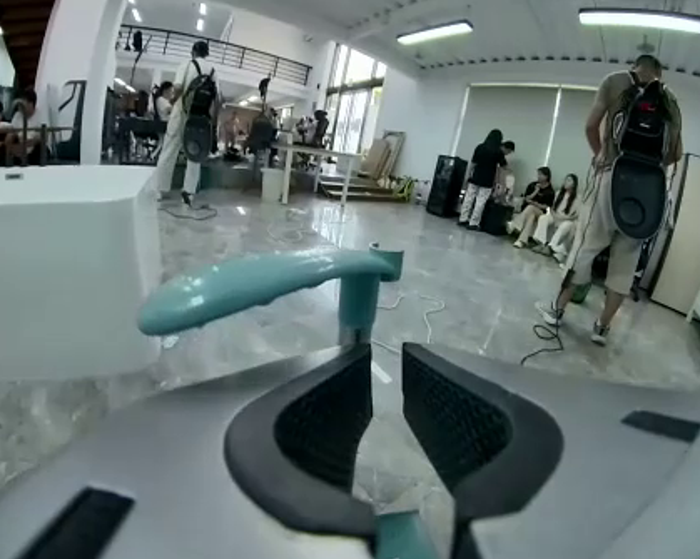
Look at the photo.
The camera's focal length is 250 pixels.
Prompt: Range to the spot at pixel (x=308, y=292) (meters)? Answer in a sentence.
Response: The distance from the camera to the spot at pixel (x=308, y=292) comes out to 1.46 meters.

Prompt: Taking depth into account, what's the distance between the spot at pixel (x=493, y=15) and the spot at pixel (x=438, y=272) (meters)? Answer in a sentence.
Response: In the real scene, the spot at pixel (x=493, y=15) and the spot at pixel (x=438, y=272) are separated by 3.24 meters, point to point.

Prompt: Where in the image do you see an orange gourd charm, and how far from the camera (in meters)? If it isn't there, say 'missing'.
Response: missing

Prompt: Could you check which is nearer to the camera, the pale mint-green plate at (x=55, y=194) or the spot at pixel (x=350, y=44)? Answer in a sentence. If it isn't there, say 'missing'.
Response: missing

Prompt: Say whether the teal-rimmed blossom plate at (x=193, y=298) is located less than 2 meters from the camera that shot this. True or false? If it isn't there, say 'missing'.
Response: missing

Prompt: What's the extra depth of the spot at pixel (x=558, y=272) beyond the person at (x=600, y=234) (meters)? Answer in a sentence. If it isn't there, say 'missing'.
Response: The offset in depth of the spot at pixel (x=558, y=272) relative to the person at (x=600, y=234) is 1.27 meters.

